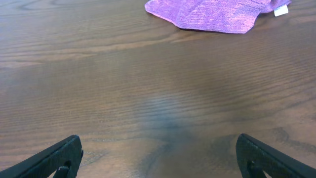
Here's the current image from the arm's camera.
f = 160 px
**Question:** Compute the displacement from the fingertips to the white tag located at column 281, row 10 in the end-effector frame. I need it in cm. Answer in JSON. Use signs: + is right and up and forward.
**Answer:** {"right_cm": 23.6, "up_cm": 8.0, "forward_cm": 26.5}

